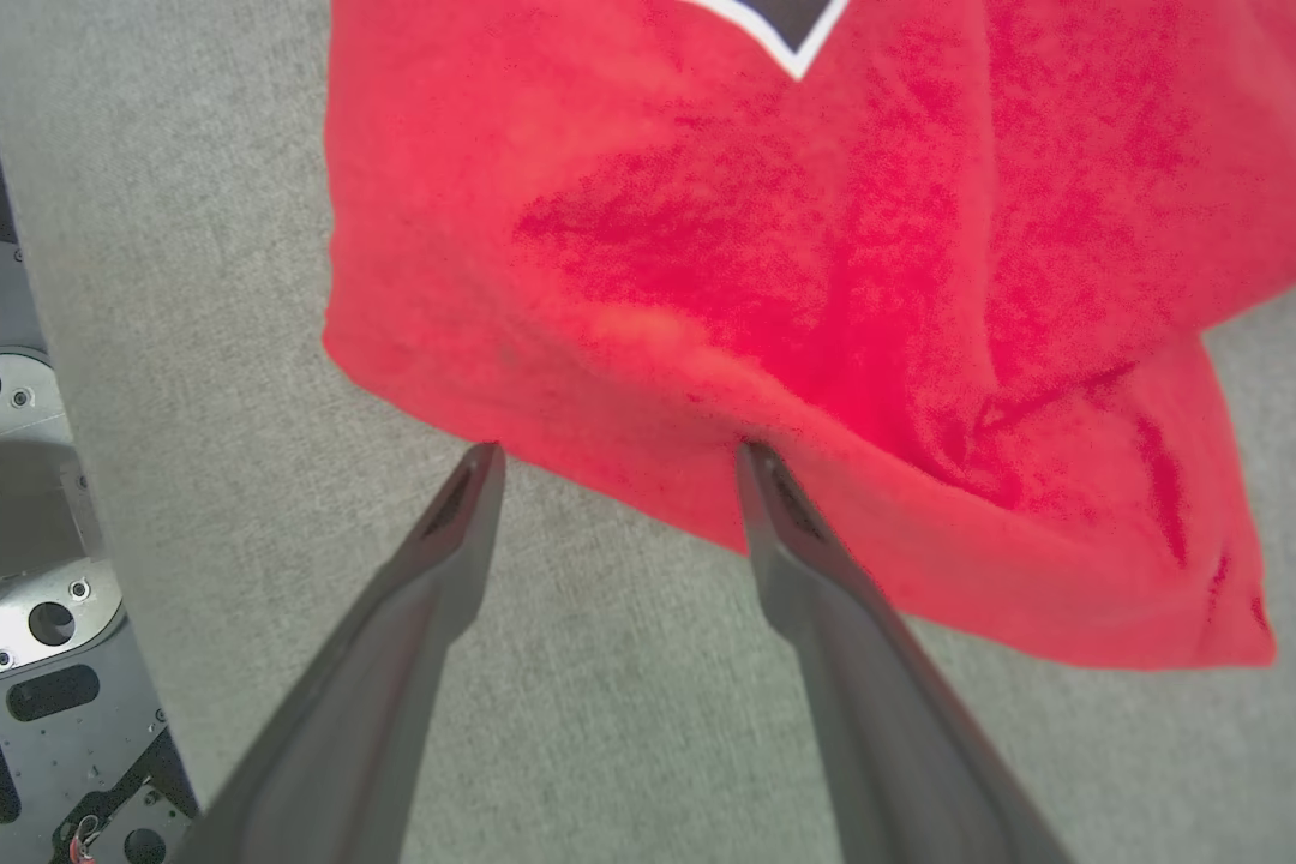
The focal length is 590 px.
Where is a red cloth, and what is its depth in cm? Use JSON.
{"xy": [886, 265], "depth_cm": 10.9}
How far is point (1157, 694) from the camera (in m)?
0.126
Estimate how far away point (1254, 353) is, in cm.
12.7
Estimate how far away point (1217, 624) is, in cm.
11.4
